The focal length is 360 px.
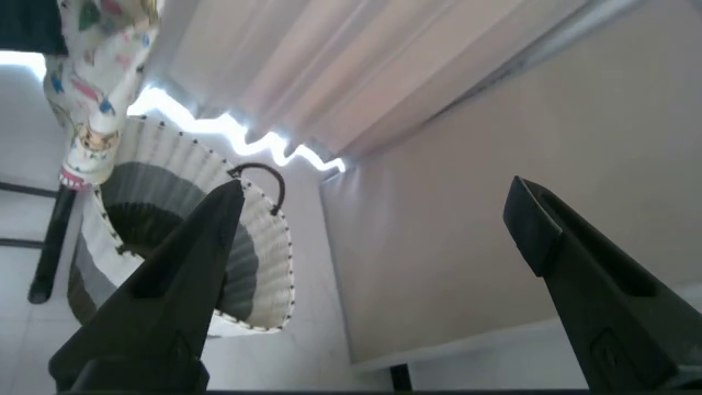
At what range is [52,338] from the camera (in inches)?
32.18

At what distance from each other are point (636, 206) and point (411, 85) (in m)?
0.83

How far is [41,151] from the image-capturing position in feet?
3.16

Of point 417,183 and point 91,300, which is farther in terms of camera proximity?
point 417,183

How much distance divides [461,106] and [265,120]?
2.555 feet

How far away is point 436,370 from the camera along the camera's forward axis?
1309mm

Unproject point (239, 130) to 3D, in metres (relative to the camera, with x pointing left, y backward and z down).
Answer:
(0.468, -1.491, -0.279)

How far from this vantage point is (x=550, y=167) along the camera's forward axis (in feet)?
3.58

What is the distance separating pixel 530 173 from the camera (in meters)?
1.12

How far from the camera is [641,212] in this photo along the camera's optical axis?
915mm

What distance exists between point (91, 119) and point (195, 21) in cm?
81.0

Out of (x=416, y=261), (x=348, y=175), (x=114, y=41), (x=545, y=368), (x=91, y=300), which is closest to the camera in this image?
(x=114, y=41)

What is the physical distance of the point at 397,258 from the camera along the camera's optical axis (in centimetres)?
139.4

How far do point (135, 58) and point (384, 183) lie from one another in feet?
4.05

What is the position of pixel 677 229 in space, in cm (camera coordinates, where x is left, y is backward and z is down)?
(-80.5, -86.0, 8.4)

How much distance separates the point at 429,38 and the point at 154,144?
3.042ft

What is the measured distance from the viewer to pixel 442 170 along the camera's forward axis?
4.423 ft

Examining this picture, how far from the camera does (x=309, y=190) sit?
161.7 centimetres

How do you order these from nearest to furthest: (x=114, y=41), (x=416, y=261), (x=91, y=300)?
(x=114, y=41)
(x=91, y=300)
(x=416, y=261)

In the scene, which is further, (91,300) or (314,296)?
(314,296)

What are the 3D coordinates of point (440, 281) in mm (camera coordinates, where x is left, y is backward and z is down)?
(-318, -1250, 302)

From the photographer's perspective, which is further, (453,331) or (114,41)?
(453,331)

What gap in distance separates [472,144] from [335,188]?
2.271 feet
